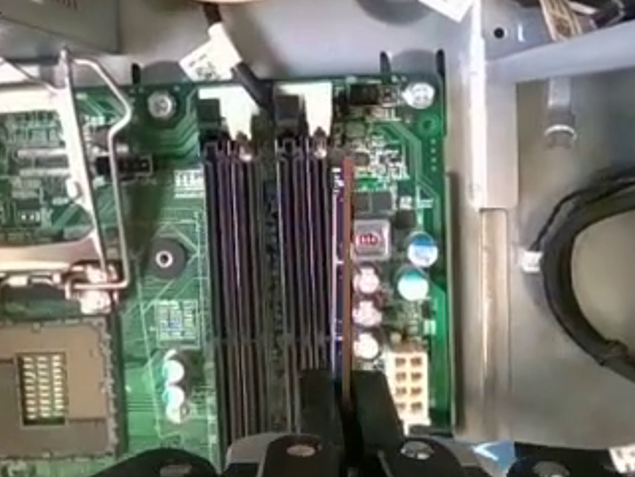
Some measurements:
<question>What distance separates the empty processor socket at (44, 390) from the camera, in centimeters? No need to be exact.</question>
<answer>23 cm.</answer>
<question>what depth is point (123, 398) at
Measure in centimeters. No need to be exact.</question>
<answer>23 cm.</answer>
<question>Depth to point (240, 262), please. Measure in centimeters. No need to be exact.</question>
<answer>22 cm.</answer>
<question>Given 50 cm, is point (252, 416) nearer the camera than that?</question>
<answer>Yes.</answer>
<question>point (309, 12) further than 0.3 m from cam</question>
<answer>No.</answer>
